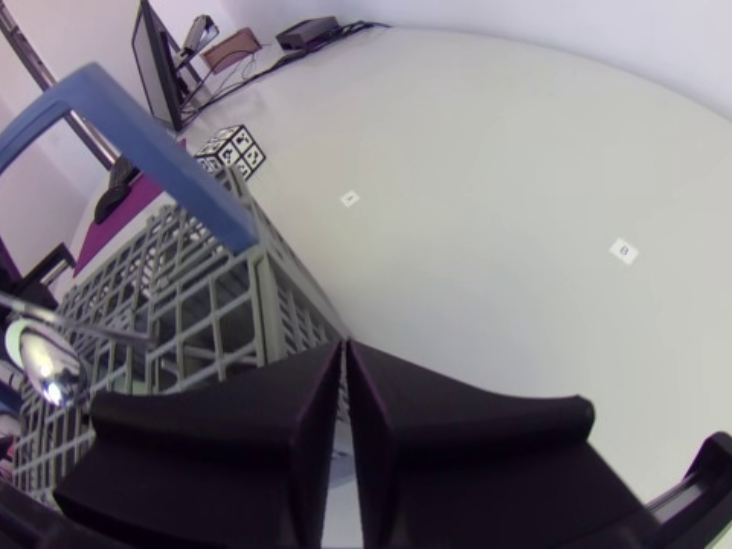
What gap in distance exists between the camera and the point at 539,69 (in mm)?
337

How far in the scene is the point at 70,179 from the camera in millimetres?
1921

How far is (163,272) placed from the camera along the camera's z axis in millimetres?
129

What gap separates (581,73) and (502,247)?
0.943 ft

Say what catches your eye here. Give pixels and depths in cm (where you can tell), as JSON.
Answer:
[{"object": "small printed marker cube", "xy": [237, 150], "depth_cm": 39.6}, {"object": "spoon", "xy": [41, 362]}]

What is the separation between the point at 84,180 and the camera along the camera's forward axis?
200.7 cm

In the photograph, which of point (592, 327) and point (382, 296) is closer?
point (592, 327)

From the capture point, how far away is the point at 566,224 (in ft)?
0.697

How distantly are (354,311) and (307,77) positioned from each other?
1.890 feet

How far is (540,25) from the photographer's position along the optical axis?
0.359m

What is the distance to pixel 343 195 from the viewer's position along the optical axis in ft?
1.054

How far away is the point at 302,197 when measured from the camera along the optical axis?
346 mm

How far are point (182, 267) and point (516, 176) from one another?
248mm

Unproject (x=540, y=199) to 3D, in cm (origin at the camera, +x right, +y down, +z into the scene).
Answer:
(13.2, -5.5, 23.3)

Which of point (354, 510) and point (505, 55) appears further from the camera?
point (505, 55)

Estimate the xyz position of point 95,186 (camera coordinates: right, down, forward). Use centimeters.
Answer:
(-215.8, -67.8, 208.6)

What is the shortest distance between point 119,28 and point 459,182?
2514 mm

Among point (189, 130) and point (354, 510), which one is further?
point (189, 130)
